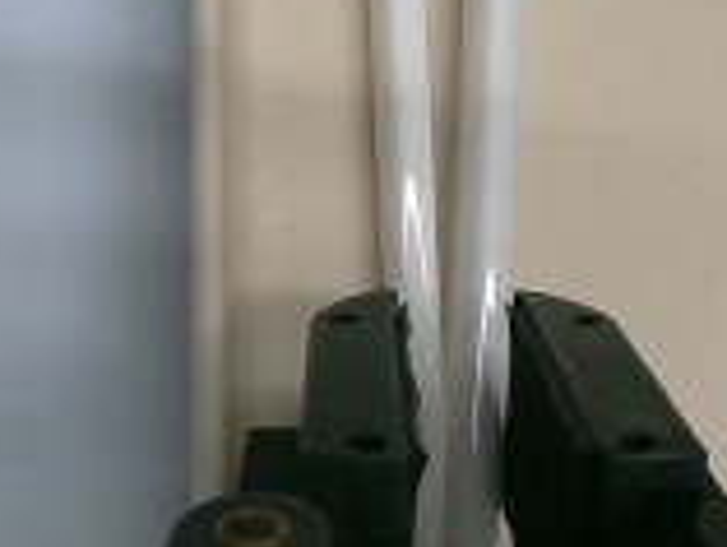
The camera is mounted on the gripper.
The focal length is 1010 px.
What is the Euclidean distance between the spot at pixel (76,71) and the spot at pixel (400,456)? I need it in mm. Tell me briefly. Close to 66 millimetres.
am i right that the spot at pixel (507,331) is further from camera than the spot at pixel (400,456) yep
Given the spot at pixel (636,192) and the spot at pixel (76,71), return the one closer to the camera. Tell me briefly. Looks like the spot at pixel (76,71).
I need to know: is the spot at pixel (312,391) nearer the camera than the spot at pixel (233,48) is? yep
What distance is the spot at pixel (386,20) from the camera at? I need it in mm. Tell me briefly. 130 millimetres.
